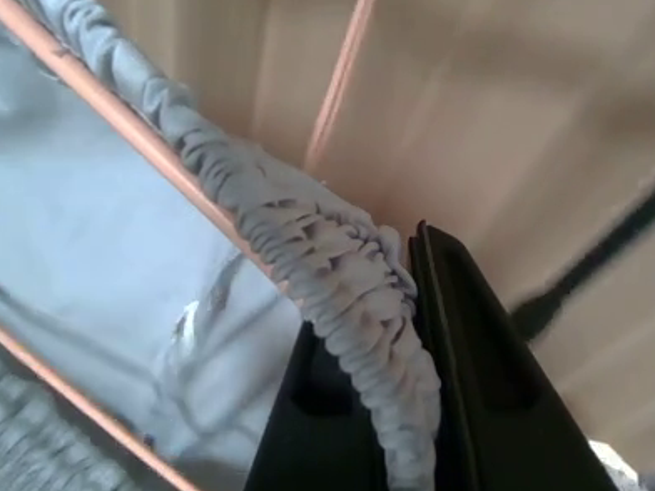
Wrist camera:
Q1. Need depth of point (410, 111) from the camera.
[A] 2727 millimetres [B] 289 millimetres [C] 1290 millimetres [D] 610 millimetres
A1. [D]

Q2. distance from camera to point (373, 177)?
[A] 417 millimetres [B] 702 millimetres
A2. [B]

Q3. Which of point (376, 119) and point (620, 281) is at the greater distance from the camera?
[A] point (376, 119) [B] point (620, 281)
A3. [B]

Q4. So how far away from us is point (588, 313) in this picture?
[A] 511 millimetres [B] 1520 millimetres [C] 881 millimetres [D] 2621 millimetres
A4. [C]

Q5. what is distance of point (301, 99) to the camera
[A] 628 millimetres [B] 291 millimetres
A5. [A]

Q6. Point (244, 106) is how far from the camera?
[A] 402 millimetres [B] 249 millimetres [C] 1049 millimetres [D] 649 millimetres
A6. [D]

